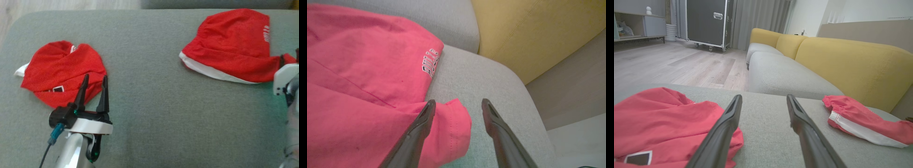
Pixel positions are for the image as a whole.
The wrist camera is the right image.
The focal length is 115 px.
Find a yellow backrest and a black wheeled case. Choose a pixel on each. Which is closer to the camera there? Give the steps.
Yellow backrest: pixel (847, 62), depth ≈ 77.2 cm
Black wheeled case: pixel (707, 21), depth ≈ 205.3 cm
Depths: 77.2 < 205.3
Closer: yellow backrest
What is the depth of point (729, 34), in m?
2.716
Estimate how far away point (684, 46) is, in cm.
228.5
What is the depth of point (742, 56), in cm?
253.9
